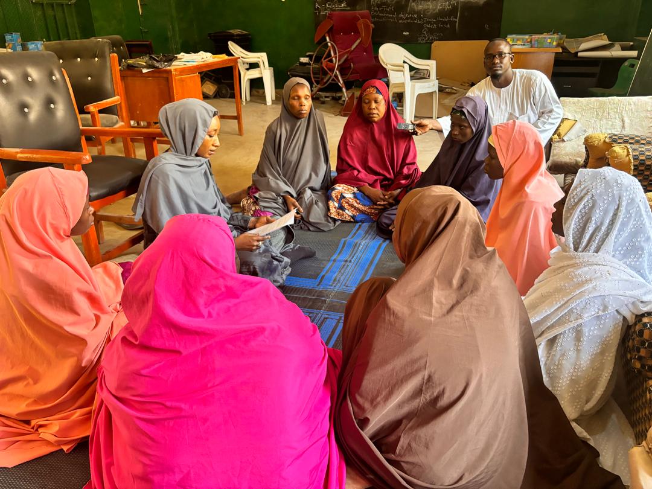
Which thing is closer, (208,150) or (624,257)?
(624,257)

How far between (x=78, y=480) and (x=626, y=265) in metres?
1.90

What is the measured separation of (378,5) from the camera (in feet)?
23.1

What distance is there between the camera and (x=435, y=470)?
120 cm

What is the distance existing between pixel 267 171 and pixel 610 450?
2619mm

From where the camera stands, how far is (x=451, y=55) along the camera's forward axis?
22.7 ft

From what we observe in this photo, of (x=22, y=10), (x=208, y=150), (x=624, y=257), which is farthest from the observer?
(x=22, y=10)

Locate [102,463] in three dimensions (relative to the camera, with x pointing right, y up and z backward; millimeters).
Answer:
(-603, -593, -1310)

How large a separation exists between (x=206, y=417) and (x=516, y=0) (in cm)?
714

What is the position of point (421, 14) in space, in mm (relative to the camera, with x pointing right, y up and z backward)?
(1366, 3287, -6918)

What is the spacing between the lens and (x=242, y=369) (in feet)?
3.69

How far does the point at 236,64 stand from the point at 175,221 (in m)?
4.80

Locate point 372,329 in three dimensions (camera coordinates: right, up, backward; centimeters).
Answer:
(12, -22, -124)

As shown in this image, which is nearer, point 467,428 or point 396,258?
point 467,428

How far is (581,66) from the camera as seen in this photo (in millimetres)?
5730

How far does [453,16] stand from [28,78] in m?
5.71

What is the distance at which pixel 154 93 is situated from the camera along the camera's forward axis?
14.5 ft

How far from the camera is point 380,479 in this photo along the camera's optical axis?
131cm

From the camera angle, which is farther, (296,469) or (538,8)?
(538,8)

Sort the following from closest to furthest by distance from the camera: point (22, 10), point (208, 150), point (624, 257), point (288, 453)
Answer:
point (288, 453)
point (624, 257)
point (208, 150)
point (22, 10)

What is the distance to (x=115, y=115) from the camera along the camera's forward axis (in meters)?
4.65

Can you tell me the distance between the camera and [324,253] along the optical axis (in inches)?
119

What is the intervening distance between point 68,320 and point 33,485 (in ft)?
1.70
